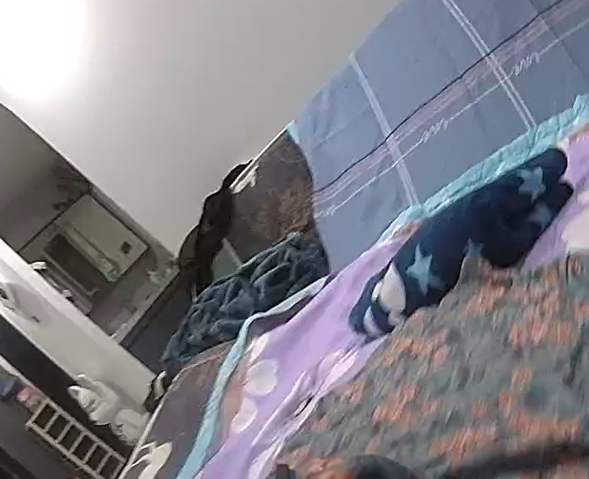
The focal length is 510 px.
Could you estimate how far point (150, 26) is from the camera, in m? around 1.69 m
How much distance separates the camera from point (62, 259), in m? around 4.24 m
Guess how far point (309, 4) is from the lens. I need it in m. around 1.42 m
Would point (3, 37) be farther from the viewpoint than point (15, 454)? nope
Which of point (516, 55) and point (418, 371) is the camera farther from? point (516, 55)
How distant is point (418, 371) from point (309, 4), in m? around 1.25 m
